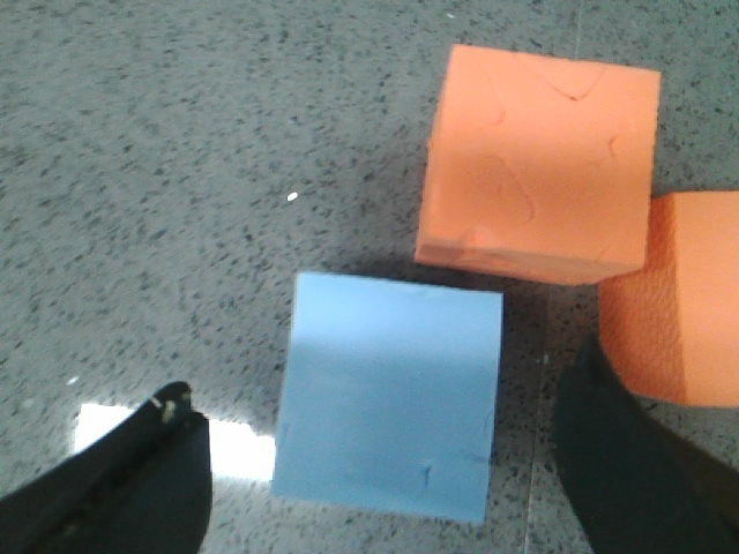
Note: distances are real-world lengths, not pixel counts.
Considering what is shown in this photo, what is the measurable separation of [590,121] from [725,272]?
0.188 ft

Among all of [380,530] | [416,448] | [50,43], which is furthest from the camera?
[50,43]

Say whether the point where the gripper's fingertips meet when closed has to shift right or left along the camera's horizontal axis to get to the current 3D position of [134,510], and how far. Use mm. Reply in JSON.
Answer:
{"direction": "left", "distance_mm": 38}

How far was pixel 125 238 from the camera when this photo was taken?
22.2cm

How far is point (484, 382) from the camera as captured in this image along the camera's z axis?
162 millimetres

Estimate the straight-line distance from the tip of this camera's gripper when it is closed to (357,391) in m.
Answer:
0.045

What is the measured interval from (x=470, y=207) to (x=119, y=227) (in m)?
0.139

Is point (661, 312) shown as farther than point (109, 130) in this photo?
No

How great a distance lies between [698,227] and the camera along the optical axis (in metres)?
0.164

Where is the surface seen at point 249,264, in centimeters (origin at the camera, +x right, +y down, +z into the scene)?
(-4.5, 0.0, 22.2)

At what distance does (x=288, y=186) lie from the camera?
0.742ft

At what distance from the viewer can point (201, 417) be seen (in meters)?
0.113

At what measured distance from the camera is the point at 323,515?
21.2 centimetres

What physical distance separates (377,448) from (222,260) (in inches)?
3.99

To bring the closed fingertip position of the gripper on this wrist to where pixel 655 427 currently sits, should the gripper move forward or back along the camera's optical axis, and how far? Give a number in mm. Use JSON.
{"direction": "back", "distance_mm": 27}

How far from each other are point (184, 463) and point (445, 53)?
0.189 m

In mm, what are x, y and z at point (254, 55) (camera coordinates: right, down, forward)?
(-45, -85, 234)

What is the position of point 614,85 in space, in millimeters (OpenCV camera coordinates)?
(73, -52, 169)

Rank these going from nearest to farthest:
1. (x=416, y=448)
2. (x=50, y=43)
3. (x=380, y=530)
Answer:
(x=416, y=448) < (x=380, y=530) < (x=50, y=43)

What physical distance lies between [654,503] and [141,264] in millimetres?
193

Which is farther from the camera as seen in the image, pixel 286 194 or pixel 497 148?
pixel 286 194

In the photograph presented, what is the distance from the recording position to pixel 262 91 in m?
0.231

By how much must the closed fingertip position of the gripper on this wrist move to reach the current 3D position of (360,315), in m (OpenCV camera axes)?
(-0.004, -0.017, 0.048)

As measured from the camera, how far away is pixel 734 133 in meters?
0.227

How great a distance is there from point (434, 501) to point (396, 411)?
0.085ft

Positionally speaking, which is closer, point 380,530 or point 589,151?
point 589,151

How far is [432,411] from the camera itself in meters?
0.161
